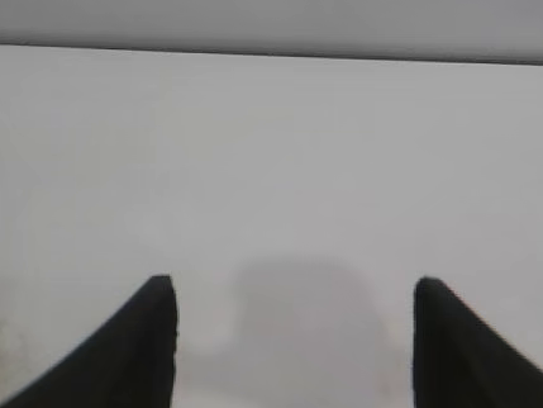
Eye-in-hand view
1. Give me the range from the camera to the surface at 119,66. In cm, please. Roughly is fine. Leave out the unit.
53
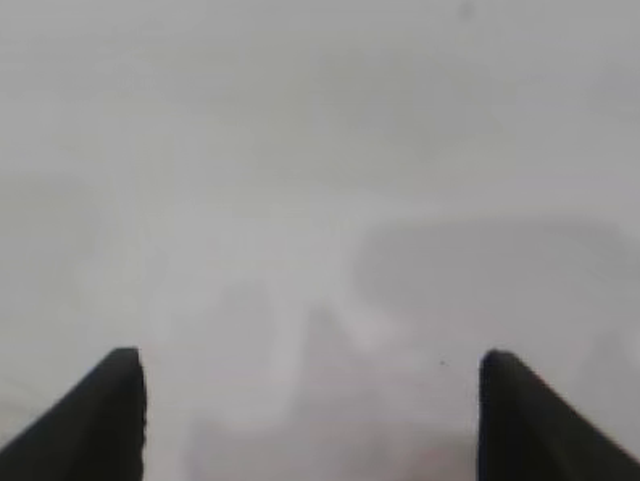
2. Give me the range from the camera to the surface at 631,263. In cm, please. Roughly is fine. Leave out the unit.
26
